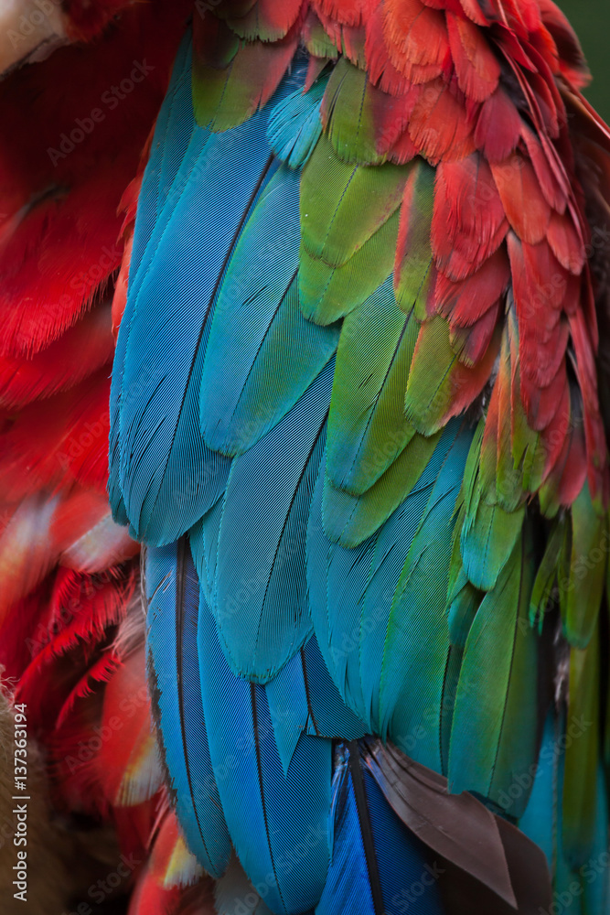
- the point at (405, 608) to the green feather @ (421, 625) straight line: 6 millimetres.
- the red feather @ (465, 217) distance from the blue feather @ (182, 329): 74 millimetres.
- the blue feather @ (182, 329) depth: 311 millimetres.
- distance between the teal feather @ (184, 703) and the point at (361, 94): 153 millimetres.
